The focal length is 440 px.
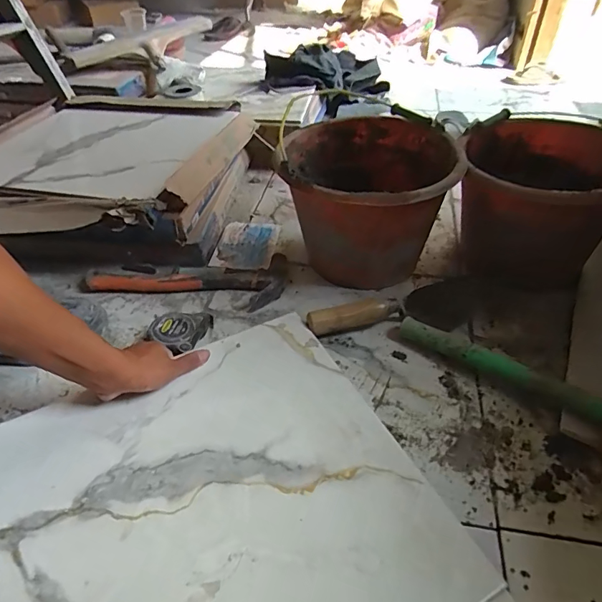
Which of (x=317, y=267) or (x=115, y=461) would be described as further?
(x=317, y=267)

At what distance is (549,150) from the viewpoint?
81.0cm

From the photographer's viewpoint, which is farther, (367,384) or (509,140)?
(509,140)

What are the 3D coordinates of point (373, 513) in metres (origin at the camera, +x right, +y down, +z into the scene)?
(0.072, 0.211, 0.442)

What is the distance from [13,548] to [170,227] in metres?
0.473

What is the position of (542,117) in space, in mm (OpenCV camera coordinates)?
(428, -324, 787)

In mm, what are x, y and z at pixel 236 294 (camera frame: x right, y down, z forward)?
(-106, -11, 734)

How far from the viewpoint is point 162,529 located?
16.81 inches

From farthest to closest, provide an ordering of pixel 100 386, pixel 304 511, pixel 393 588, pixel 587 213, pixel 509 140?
pixel 509 140 > pixel 587 213 > pixel 100 386 > pixel 304 511 > pixel 393 588

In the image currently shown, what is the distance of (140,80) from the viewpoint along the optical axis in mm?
1201

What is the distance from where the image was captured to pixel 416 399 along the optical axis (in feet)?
1.861

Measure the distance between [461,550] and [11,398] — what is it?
1.862 feet

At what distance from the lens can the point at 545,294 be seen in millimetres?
686

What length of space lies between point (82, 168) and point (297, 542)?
2.332 ft

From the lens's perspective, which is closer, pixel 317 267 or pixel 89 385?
pixel 89 385

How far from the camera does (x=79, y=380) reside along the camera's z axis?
18.94 inches

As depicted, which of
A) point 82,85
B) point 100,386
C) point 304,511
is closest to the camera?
point 304,511

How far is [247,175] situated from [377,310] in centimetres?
57.4

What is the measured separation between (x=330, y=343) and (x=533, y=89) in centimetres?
141.5

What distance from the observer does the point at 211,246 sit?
826 millimetres

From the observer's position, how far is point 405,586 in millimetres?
394

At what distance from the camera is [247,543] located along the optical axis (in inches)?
16.44

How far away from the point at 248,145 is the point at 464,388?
0.800 m
